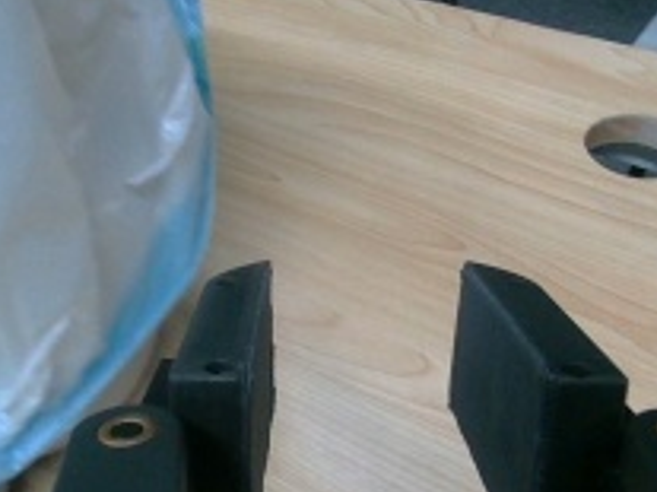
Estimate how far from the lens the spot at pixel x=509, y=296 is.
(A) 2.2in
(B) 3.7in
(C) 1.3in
(B) 3.7in
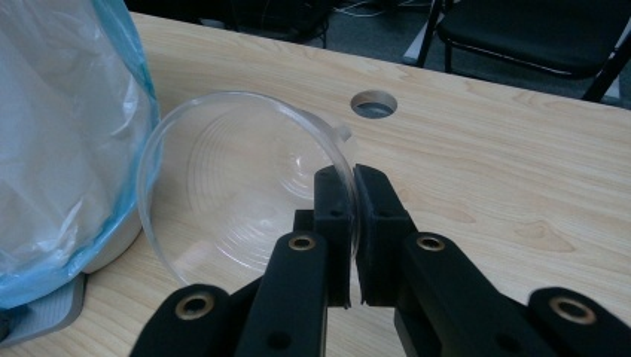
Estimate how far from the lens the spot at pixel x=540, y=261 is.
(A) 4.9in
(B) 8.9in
(B) 8.9in
